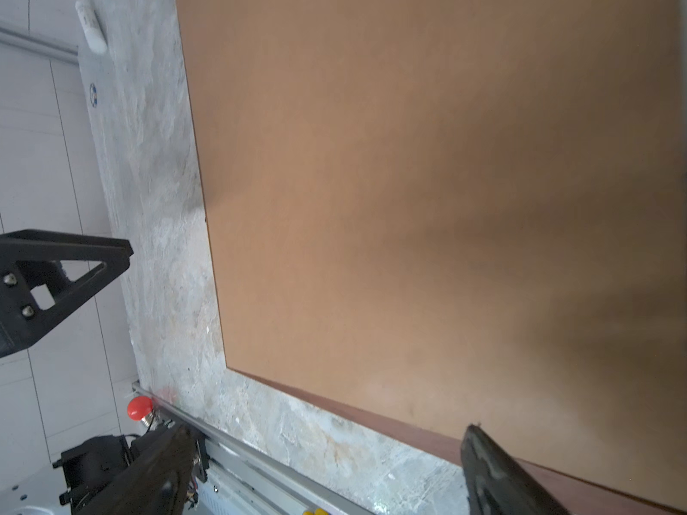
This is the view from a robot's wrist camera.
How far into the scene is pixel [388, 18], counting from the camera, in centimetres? 16.3 centimetres
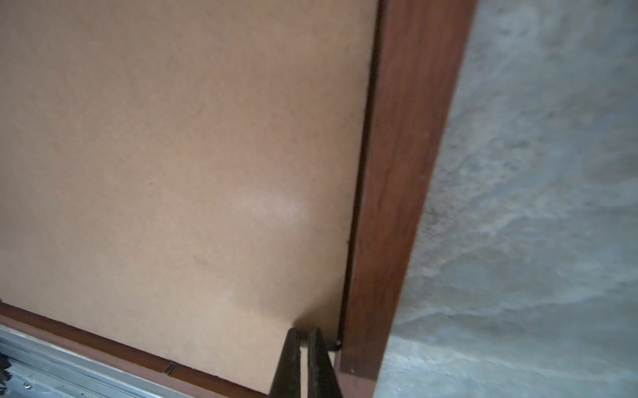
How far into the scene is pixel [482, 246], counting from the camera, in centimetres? 7.3 centimetres
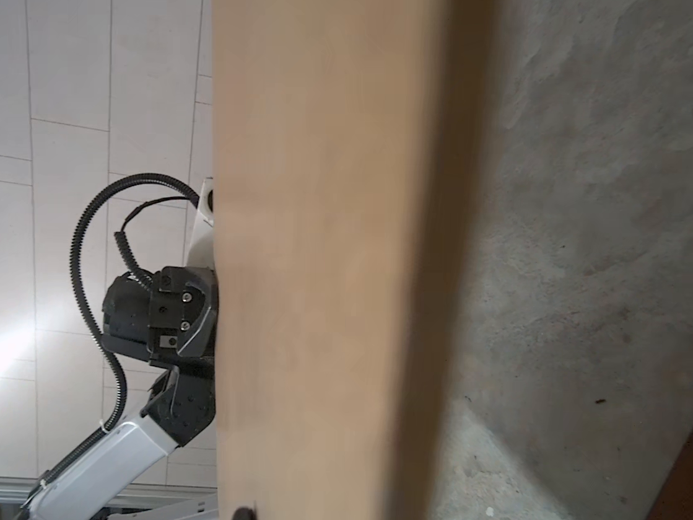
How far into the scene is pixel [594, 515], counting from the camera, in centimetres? 24.9 centimetres
